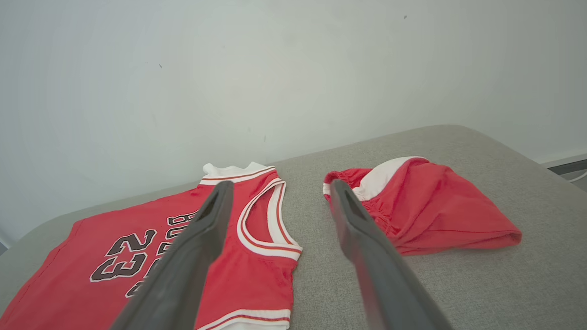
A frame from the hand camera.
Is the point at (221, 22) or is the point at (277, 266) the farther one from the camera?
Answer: the point at (221, 22)
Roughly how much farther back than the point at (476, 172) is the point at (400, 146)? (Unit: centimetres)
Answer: roughly 10.0 centimeters
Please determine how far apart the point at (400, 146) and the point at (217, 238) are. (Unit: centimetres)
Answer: roughly 43.0 centimeters
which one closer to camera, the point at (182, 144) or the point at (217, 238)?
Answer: the point at (217, 238)
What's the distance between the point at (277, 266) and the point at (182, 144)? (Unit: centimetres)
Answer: roughly 49.4 centimeters
